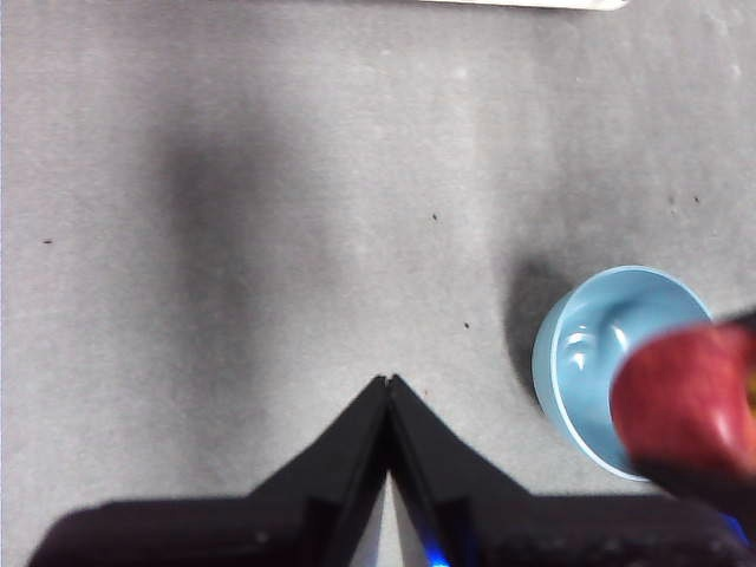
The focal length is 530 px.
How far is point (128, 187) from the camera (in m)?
0.298
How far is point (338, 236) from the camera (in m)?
0.326
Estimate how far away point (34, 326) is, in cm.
27.3
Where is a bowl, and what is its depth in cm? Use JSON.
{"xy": [626, 306], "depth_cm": 34.9}
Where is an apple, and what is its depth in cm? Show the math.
Position in the image: (683, 390)
Edge pixels: (682, 328), (682, 466)
Size in the image = 466 - 328 = 138 px
Physical size ≈ 5.8 cm
Depth = focal length × physical size / size in the image = 530 × 5.8 / 138 = 22.3 cm
